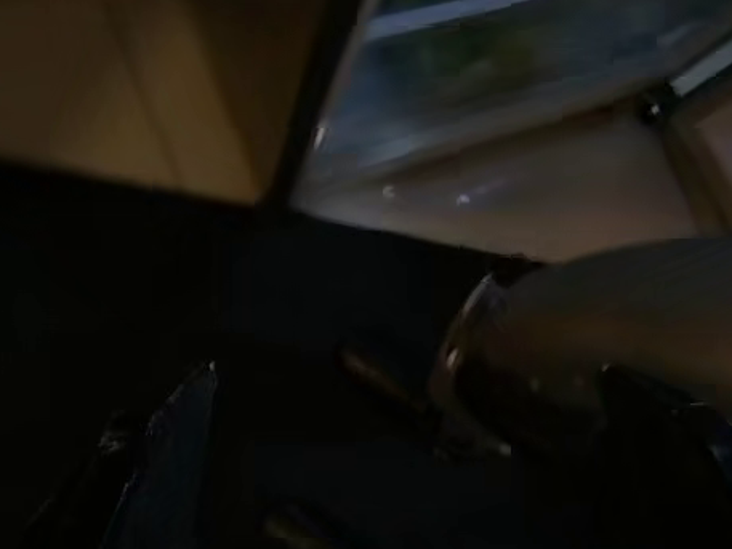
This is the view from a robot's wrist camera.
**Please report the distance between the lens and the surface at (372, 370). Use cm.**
Around 71.2cm.

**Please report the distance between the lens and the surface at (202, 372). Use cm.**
Around 11.1cm.

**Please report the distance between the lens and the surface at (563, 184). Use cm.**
Around 85.0cm.

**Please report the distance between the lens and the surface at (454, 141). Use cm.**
Around 78.9cm.

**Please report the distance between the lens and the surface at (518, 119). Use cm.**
Around 81.3cm.

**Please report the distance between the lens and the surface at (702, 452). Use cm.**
Around 8.2cm.

